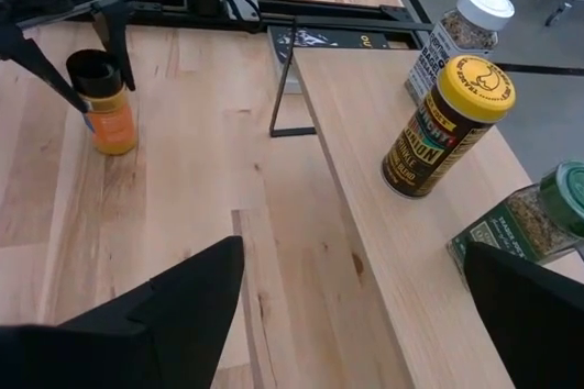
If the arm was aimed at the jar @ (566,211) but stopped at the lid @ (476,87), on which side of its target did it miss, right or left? left
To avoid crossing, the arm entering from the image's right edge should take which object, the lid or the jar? the jar
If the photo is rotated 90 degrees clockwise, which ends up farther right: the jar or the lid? the lid
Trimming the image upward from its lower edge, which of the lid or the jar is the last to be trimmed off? the lid
